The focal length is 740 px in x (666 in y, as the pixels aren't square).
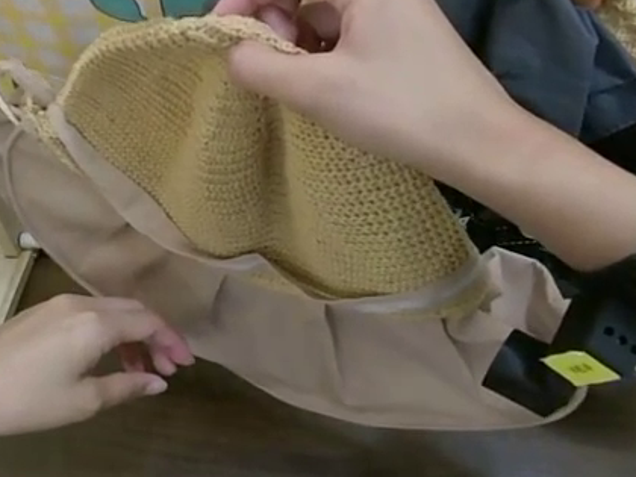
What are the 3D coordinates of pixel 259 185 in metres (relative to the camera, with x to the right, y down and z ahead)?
(-0.027, -0.027, 0.338)

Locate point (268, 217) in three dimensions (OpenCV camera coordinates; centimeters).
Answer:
(-2.5, -1.1, 35.8)

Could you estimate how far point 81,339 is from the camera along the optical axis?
33.5 cm

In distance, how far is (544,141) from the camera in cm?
23.7

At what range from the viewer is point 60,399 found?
32.8 cm

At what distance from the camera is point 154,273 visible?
1.384 ft

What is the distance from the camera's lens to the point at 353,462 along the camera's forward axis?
0.488 meters

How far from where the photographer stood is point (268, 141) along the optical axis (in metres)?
0.316

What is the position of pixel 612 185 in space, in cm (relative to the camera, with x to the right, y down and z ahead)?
(8.5, -1.8, 23.4)

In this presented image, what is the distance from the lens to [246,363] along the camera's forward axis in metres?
0.442

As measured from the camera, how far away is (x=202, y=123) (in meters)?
0.302

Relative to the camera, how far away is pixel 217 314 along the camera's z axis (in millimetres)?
430
